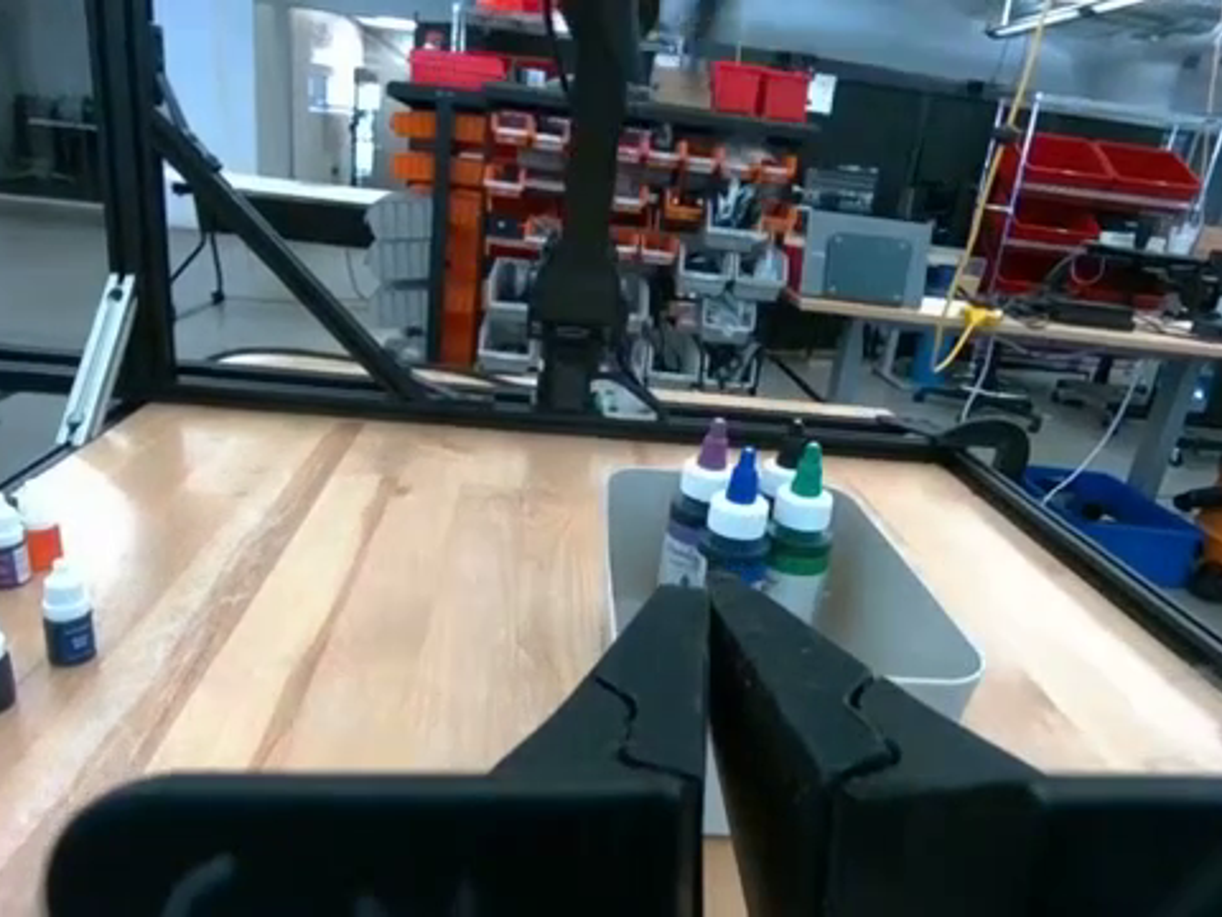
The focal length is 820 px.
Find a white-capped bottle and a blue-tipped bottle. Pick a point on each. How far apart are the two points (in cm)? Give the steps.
White-capped bottle: pixel (67, 607), depth ≈ 35.9 cm
Blue-tipped bottle: pixel (734, 546), depth ≈ 37.8 cm
Difference in the image plane ≈ 29.7 cm
Depth difference = 37.8 - 35.9 = 1.9 cm
Distance = √(difference in the image plane² + depth difference²) = √(29.7² + 1.9²) = 29.8 cm
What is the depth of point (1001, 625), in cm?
50.3
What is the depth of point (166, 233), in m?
0.664
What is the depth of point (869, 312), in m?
2.292
